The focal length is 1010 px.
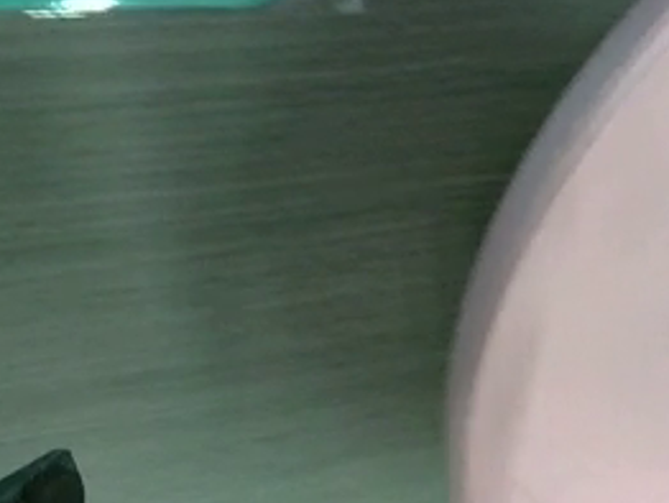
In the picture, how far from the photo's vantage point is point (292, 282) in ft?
0.97

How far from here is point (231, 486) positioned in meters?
0.29

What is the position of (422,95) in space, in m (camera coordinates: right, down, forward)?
(0.027, -0.046, 0.308)

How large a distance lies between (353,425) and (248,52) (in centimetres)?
11.2

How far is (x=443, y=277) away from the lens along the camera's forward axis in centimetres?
31.0

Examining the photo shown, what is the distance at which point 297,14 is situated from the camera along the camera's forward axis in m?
0.30

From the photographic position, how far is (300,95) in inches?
11.68

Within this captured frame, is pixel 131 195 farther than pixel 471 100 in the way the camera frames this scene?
No

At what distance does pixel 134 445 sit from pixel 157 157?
0.264 ft

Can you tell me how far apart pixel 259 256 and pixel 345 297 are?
29 millimetres

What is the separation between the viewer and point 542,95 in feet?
1.05

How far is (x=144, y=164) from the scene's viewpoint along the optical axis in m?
0.28

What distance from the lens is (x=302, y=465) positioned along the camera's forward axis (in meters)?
0.30

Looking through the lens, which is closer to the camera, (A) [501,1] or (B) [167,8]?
(B) [167,8]

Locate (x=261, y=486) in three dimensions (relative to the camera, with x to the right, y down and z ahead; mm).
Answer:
(-21, 69, 293)

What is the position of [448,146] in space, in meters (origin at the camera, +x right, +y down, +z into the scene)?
(0.035, -0.032, 0.310)

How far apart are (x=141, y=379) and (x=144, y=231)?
41mm

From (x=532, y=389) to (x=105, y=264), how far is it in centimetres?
13.9

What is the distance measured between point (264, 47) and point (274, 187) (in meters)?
0.04

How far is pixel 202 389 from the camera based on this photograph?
0.945ft

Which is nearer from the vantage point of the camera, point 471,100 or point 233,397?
point 233,397
